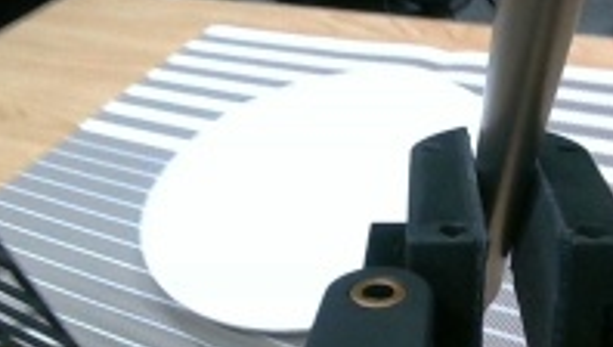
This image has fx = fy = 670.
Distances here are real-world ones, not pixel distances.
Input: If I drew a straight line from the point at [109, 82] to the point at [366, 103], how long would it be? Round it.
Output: Around 23 cm.
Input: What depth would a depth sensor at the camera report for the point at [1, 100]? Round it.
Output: Looks like 57 cm.
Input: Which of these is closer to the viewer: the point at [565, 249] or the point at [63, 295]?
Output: Should be the point at [565, 249].
